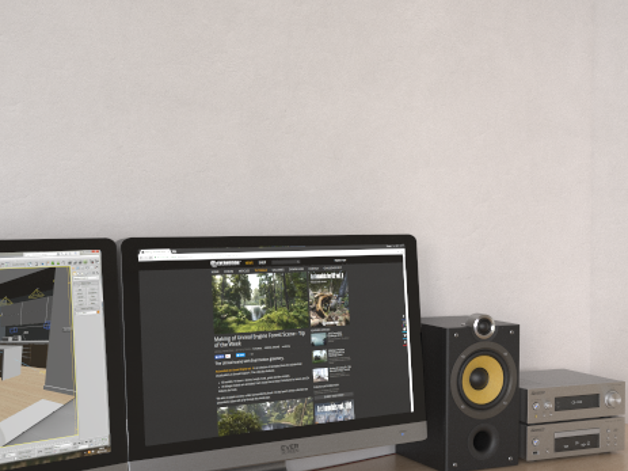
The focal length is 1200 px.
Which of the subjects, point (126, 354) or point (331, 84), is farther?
point (331, 84)

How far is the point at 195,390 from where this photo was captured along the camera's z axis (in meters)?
2.39

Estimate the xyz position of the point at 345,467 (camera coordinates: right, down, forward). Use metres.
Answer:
(0.07, 0.53, 2.77)

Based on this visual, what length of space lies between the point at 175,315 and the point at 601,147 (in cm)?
149

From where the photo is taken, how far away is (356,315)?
2618 mm

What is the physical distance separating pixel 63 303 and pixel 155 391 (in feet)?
0.84

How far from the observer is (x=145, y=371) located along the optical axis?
234 centimetres

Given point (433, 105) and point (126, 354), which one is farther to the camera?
point (433, 105)

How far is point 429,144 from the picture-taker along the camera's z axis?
2958 millimetres

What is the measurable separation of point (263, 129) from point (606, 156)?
115cm

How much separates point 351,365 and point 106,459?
1.91 feet

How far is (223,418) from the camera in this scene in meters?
2.42

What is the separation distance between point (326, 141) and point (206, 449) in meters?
0.77

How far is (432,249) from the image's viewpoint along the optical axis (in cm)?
297

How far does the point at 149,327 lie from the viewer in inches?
92.5

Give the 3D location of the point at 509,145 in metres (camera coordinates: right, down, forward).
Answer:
(0.52, -0.24, 3.14)

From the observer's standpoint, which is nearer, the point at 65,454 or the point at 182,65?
the point at 65,454

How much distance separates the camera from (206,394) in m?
2.41

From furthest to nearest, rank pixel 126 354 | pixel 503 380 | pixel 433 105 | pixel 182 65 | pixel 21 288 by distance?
pixel 433 105 → pixel 503 380 → pixel 182 65 → pixel 126 354 → pixel 21 288

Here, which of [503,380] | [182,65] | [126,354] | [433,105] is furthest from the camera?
[433,105]

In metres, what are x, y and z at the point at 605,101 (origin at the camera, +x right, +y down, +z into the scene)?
(0.82, -0.38, 3.32)

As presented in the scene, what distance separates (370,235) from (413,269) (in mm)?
137

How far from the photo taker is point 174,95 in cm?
250
